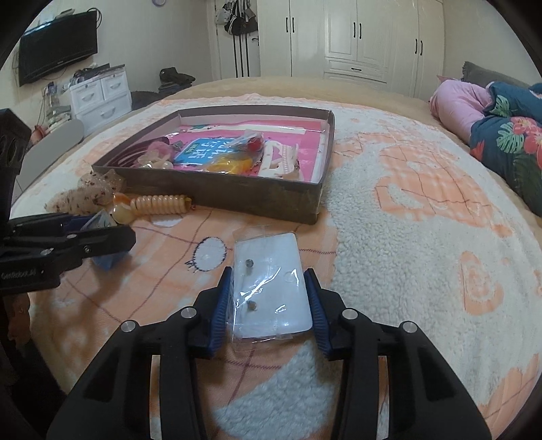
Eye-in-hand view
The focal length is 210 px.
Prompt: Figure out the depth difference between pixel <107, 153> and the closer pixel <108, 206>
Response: Relative to the camera, pixel <107, 153> is deeper than pixel <108, 206> by 5.1 centimetres.

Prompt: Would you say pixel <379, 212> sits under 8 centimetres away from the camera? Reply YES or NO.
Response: NO.

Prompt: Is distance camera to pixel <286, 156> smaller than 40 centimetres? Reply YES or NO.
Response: YES.

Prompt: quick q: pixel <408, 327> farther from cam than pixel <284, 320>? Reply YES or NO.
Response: NO.

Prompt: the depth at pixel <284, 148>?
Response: Pixel <284, 148> appears at a camera distance of 20.6 centimetres.

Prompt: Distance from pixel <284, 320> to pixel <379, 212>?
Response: The Euclidean distance from pixel <379, 212> to pixel <284, 320> measures 12.6 centimetres.

